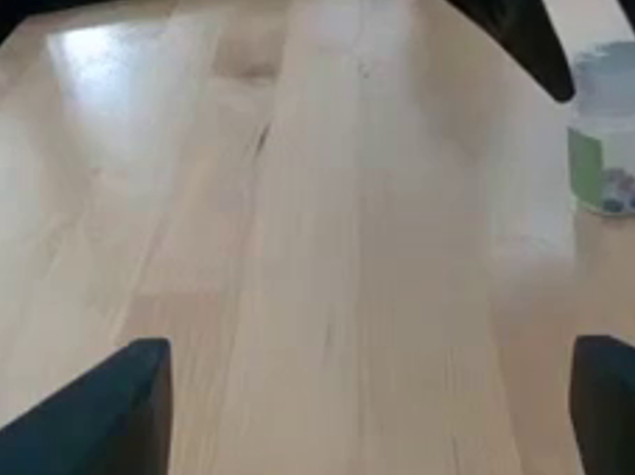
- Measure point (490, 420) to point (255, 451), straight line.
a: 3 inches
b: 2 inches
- a
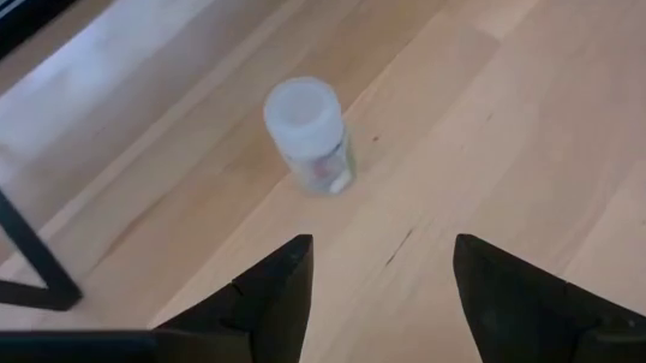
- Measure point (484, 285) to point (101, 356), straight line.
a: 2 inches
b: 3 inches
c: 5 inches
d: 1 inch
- b
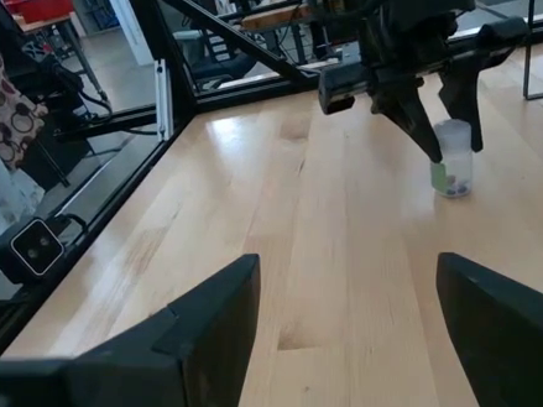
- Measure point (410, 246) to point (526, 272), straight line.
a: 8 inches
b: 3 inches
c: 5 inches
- b
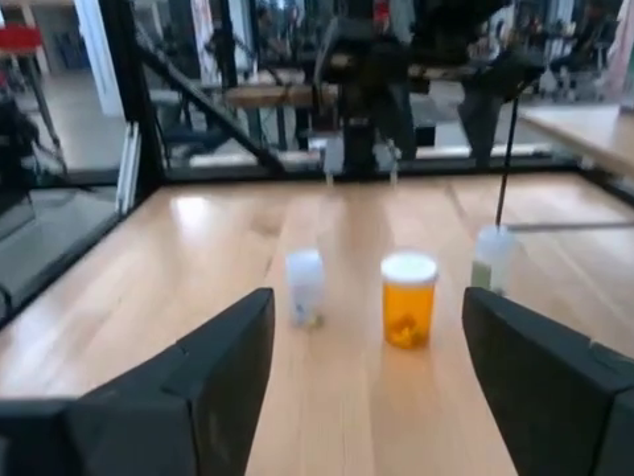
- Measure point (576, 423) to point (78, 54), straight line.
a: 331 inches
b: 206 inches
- b
